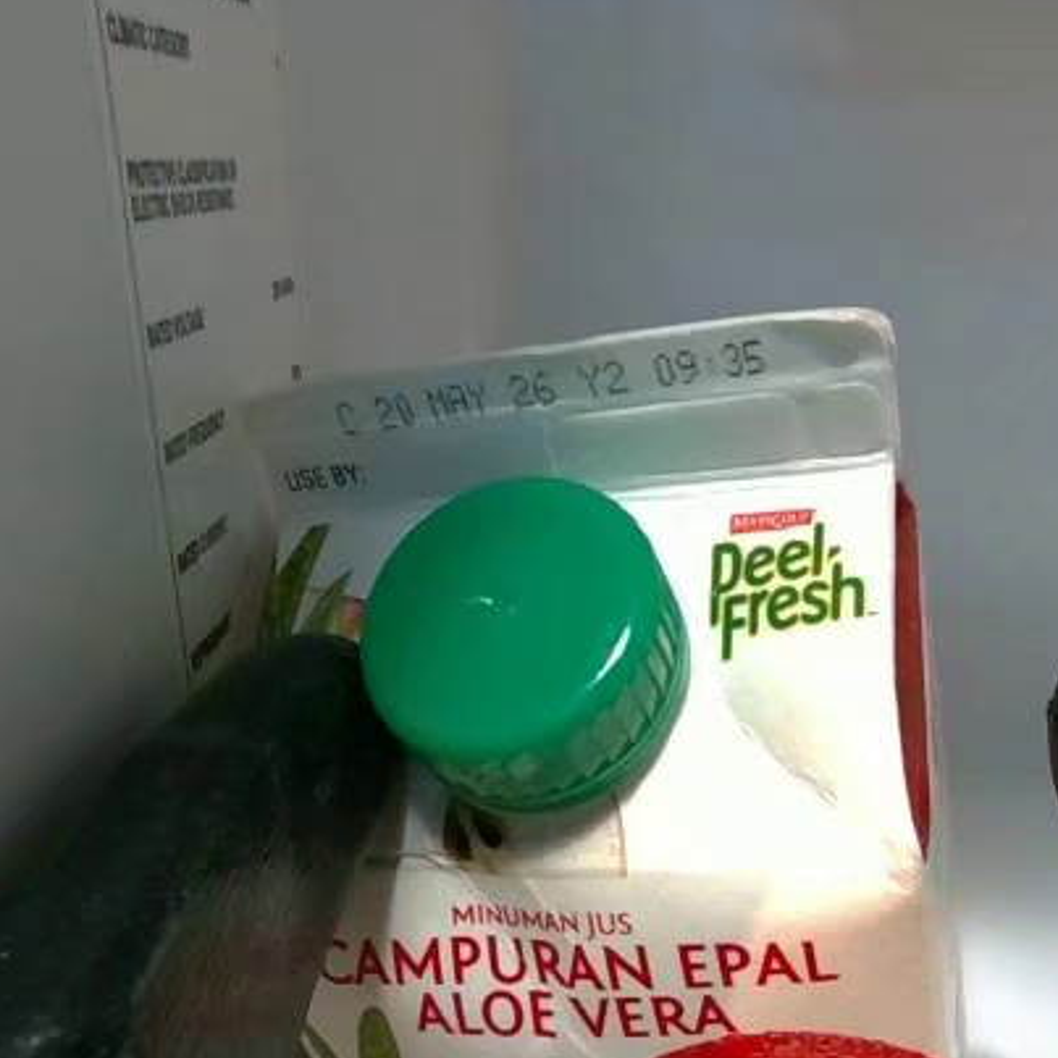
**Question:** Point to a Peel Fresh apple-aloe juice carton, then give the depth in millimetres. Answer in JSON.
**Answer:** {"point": [655, 854], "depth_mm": 87}

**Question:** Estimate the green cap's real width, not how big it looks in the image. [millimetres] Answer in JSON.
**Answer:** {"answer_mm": 25}

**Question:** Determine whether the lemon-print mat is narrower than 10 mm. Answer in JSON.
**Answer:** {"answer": null}

